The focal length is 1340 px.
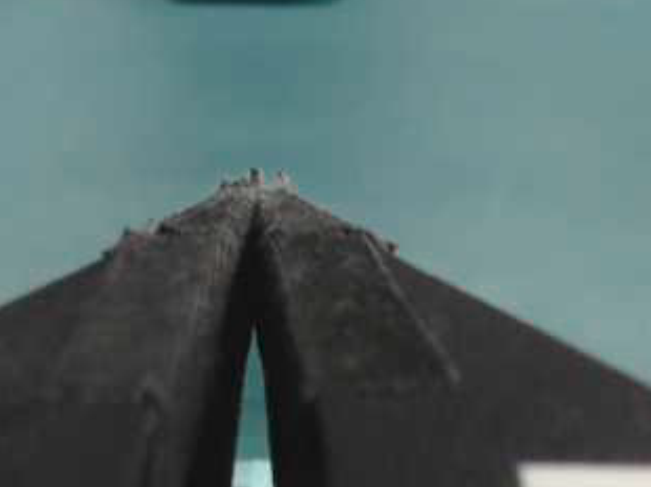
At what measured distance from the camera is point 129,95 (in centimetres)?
65.9

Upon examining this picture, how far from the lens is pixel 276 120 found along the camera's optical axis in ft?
2.120

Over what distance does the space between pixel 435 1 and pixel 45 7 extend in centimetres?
21.9

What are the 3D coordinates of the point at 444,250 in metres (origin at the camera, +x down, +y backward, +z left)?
(0.003, -0.572, -0.050)

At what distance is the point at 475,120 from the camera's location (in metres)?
0.655

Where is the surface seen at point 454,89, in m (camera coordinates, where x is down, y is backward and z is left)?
(-0.078, -0.679, -0.065)

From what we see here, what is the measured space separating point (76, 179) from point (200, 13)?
165 mm

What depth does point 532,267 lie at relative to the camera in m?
0.567

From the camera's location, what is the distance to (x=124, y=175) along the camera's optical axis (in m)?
0.606

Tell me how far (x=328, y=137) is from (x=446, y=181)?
6.3 centimetres

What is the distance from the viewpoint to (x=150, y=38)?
703 mm

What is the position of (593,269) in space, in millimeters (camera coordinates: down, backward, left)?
(11, -569, -112)

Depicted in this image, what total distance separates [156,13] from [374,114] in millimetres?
149

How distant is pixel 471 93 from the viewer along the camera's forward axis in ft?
2.216

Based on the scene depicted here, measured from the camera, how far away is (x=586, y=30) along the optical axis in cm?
73.7

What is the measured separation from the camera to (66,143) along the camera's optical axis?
623mm
